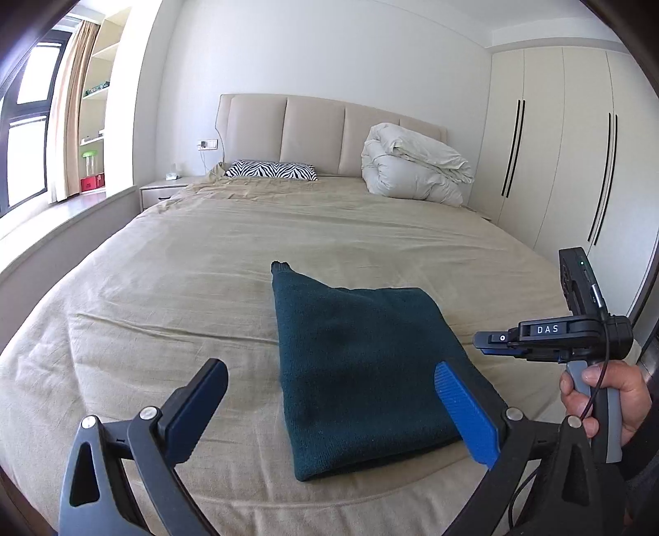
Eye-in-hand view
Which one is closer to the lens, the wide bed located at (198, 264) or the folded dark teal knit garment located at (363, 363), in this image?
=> folded dark teal knit garment
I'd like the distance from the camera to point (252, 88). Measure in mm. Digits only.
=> 1587
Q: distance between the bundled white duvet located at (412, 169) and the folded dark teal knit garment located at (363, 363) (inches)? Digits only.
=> 51.8
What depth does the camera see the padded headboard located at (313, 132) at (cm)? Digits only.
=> 167.8
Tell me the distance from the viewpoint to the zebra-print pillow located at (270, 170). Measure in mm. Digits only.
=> 1508
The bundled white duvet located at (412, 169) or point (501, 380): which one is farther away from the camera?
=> bundled white duvet located at (412, 169)
